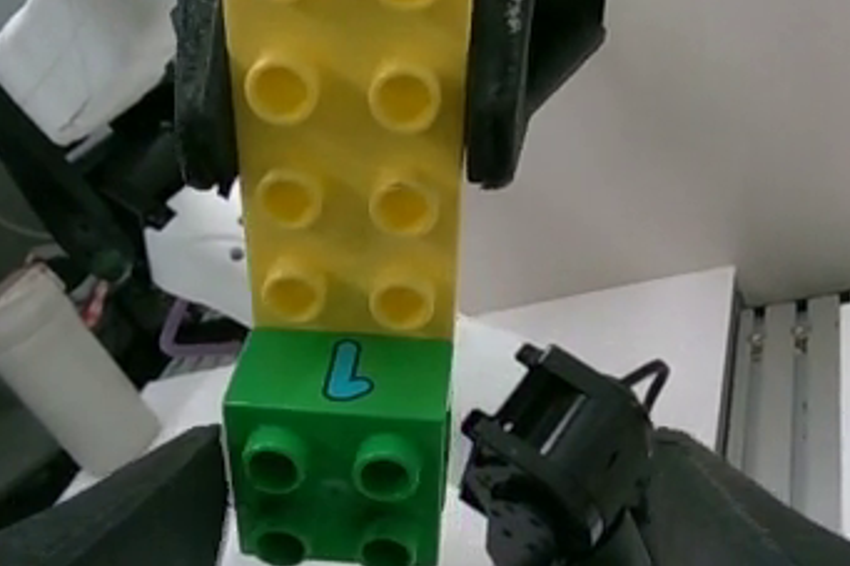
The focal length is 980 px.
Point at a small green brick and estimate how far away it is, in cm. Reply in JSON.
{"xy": [337, 420], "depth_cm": 12.9}
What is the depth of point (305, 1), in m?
0.117
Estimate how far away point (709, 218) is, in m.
0.700
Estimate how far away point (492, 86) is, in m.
0.124
